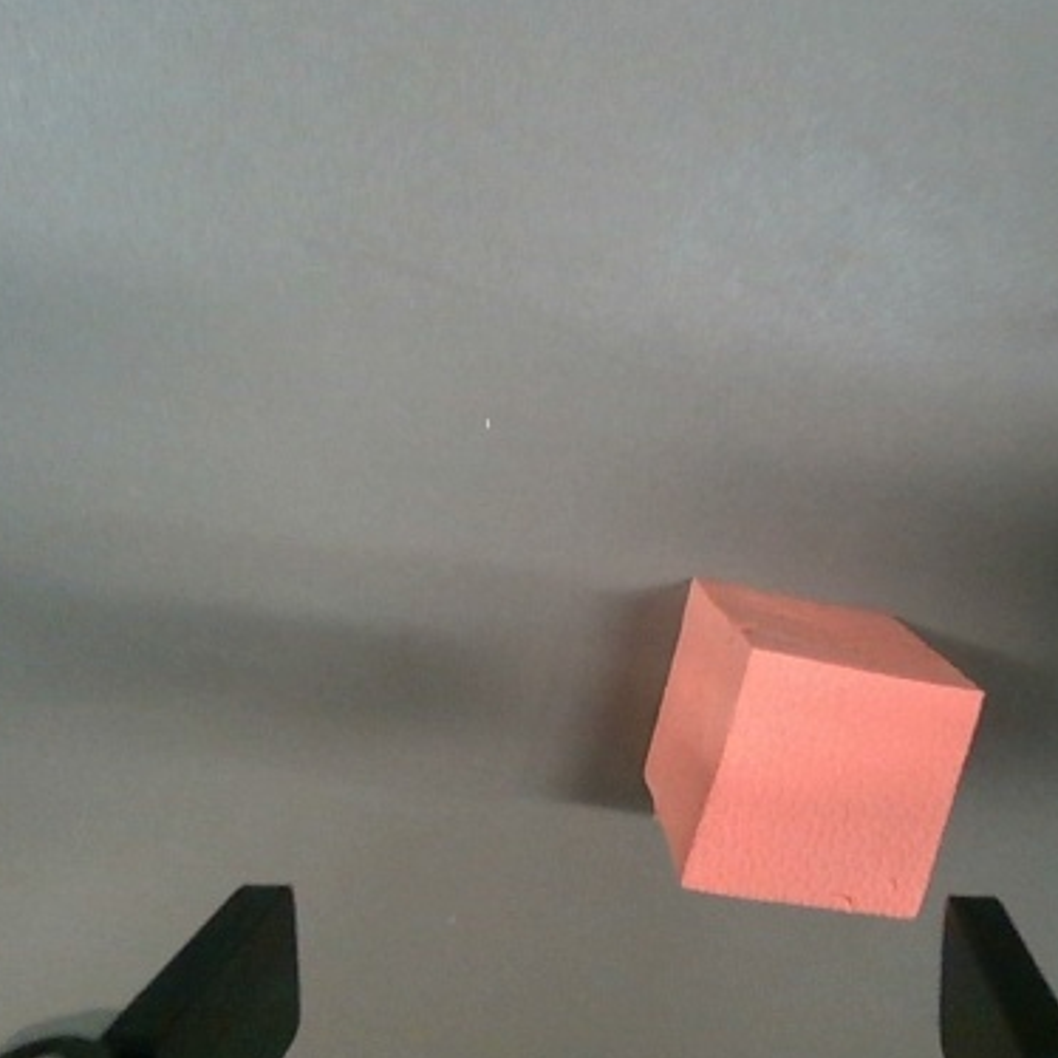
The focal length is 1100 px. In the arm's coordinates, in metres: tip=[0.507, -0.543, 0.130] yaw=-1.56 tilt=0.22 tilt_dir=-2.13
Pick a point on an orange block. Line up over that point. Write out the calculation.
Orange block: at (810, 742)
Spot straight below the gripper: (556, 678)
Gap right in the picture ≈ 0.051 m
Gap up in the picture ≈ 0.000 m
Picture right, in the arm's axes = (cos(yaw), sin(yaw)) = (cos(-1.56), sin(-1.56)) = (0.011, -1.000)
Picture up, in the arm's axes = (-sin(yaw), cos(yaw)) = (1.000, 0.011)
Move = gap right × picture right + gap up × picture up = 0.051 × (0.011, -1.000) + 0.000 × (1.000, 0.011) = (0.001, -0.051) m
New position = tip + move = (0.507, -0.543) + (0.001, -0.051) = (0.508, -0.594) m
Length of the move = √(0.001² + (-0.051)²) = 0.051 m
Lined up to begin with (within 0.02 m)? 0.051 ≥ 0.02, so no
